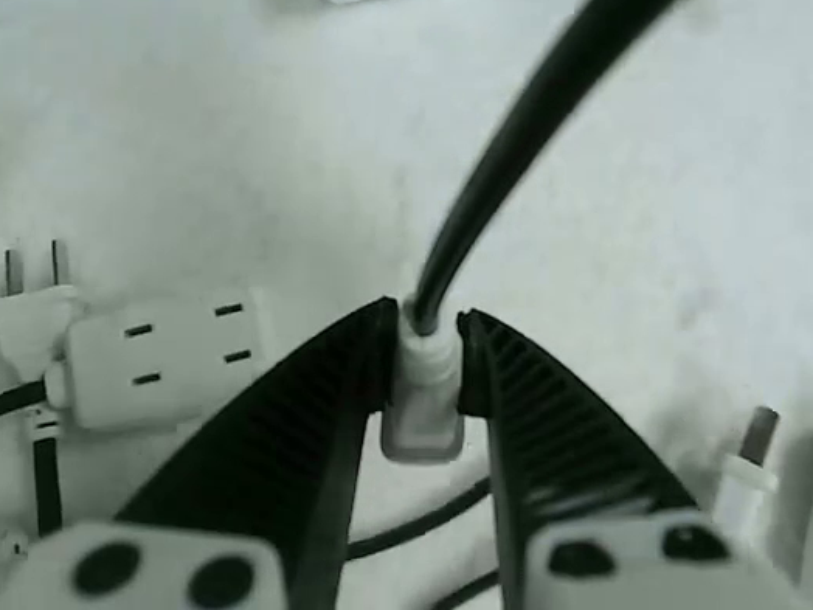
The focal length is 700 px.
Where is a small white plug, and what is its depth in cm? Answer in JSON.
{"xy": [424, 424], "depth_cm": 12.8}
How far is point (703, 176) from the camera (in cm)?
21.3
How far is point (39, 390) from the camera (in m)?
0.188
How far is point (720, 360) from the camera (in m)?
0.195
